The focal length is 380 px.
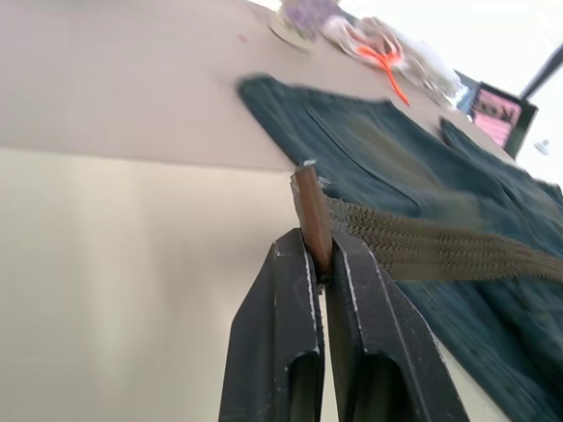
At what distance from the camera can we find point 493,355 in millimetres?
223

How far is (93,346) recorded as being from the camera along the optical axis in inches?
4.86

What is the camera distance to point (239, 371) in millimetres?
59

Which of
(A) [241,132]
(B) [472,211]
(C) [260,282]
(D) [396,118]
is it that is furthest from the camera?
(D) [396,118]

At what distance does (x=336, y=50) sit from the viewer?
568 mm

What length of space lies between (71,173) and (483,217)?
34.2 centimetres

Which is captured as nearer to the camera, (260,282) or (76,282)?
(260,282)

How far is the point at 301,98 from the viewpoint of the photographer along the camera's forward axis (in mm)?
358

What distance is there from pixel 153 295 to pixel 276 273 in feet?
0.300

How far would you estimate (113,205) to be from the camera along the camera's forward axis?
0.170 m

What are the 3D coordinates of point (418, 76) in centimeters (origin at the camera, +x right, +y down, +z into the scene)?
(24.7, -24.3, 68.6)

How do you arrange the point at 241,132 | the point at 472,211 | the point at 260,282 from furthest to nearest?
the point at 472,211 > the point at 241,132 > the point at 260,282

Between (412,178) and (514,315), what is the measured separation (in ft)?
0.483

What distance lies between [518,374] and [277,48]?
0.396 metres

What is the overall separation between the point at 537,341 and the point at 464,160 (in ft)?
0.828

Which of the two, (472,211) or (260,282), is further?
(472,211)

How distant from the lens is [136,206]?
0.576 feet

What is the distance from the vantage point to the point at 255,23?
481 mm

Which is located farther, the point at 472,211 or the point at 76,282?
the point at 472,211

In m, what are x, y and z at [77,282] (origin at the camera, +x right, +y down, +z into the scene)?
(-0.074, 0.026, 0.137)

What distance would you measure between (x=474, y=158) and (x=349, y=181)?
323mm

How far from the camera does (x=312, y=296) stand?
0.068 metres

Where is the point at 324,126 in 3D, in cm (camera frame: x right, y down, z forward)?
(3.9, -7.6, 34.1)
